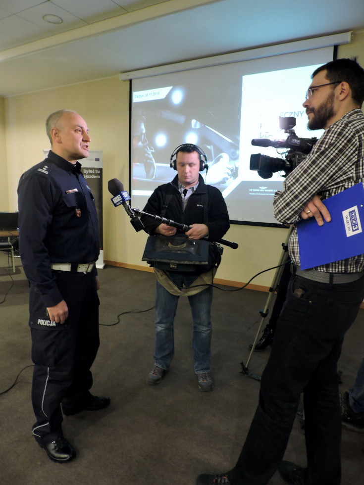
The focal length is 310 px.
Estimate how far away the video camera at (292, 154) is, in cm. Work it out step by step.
Endpoints: (296, 121), (249, 168)
Physical size: about 28.2 cm
Size in the image = sqrt((296 - 249)^2 + (168 - 121)^2) = 66 px
Depth = focal length * physical size / size in the image = 310 * 28.2 / 66 = 132.5 cm
